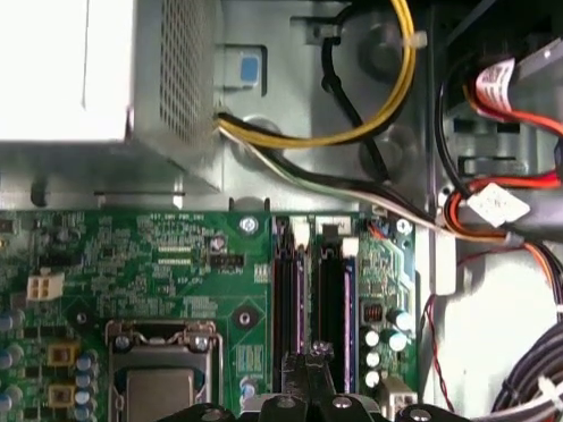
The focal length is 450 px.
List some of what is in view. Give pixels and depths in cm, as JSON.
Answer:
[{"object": "green motherboard", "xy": [144, 260], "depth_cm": 21.0}, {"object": "processor socket", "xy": [160, 373], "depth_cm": 20.3}]

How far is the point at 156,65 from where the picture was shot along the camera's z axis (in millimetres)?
85

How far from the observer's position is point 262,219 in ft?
0.697

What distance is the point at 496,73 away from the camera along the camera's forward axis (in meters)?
0.158

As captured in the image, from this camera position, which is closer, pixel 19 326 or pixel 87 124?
pixel 87 124

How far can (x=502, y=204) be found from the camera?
0.140 metres

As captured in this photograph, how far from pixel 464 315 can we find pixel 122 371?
16.8 centimetres

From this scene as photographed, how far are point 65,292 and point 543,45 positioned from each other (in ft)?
0.712

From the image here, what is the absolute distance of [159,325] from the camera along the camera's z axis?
0.207 metres

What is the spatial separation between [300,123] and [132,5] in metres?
0.159

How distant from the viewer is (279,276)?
209mm

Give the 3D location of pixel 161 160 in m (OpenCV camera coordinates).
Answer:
(-0.026, -0.011, 0.096)

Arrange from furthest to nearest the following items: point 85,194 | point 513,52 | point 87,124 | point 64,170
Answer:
point 85,194, point 513,52, point 64,170, point 87,124

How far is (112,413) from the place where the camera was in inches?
7.97

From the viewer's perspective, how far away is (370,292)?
0.212 metres

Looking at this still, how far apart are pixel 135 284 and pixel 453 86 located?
168mm

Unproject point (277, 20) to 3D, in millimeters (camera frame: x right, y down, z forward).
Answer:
(-2, -97, 226)

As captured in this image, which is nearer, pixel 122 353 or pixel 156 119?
pixel 156 119
